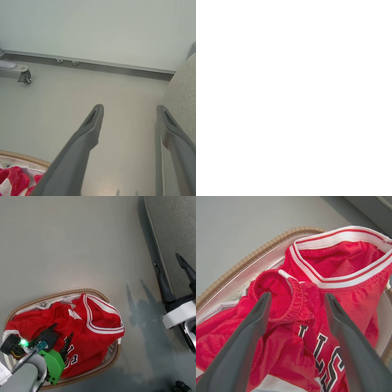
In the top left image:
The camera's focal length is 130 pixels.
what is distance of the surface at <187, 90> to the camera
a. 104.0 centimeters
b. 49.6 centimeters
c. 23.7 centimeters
c
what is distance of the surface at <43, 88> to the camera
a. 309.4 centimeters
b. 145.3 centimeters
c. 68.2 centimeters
c
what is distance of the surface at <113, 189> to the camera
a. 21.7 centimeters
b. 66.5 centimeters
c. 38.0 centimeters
c
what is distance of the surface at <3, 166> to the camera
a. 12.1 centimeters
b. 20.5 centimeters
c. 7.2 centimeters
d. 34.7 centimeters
d
